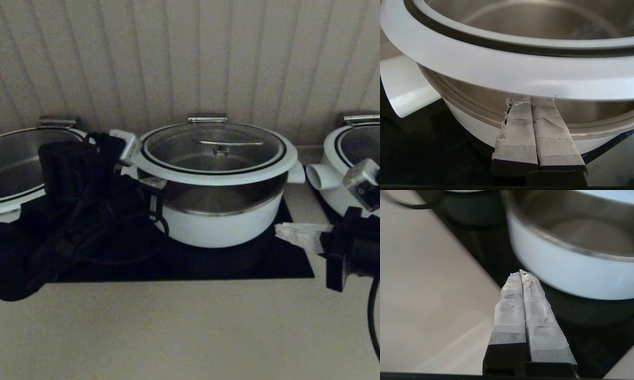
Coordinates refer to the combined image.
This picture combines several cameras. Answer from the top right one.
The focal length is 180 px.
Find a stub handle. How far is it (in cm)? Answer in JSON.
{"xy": [406, 85], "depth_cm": 18.0}
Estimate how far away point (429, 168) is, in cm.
22.2
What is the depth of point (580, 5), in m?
0.31
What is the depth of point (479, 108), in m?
0.14
